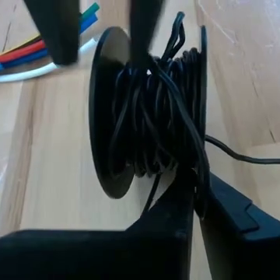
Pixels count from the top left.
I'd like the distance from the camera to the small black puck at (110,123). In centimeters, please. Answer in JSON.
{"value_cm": 9.2}
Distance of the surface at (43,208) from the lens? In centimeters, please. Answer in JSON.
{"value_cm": 13.3}
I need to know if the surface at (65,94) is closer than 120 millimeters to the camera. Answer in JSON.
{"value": false}
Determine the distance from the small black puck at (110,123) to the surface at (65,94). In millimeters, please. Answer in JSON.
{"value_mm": 86}
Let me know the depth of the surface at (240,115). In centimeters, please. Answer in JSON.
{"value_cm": 13.3}
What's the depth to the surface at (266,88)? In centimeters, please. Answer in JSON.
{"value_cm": 13.8}
